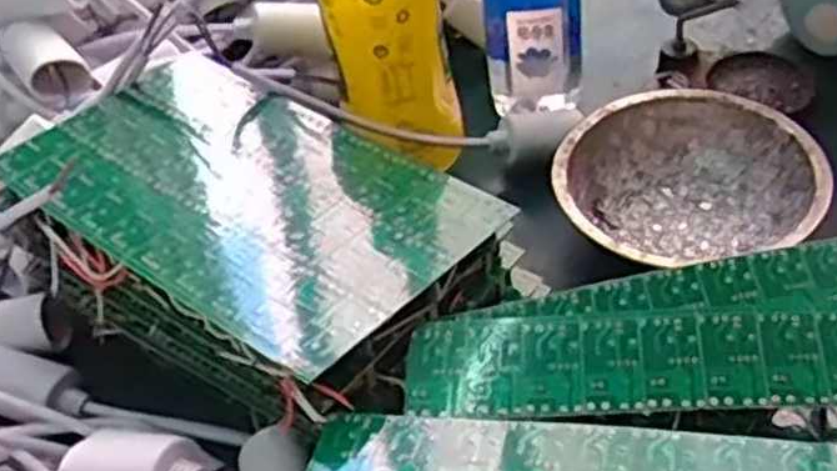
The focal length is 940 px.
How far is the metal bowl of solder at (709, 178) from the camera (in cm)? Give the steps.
Edges: (555, 198), (822, 149)
Actual size ≈ 13.6 cm
Apparent size = √((822 - 555)² + (198 - 149)²) = 271 px
Distance from the camera = focal length · actual size / apparent size = 940 · 13.6 / 271 = 47.2 cm
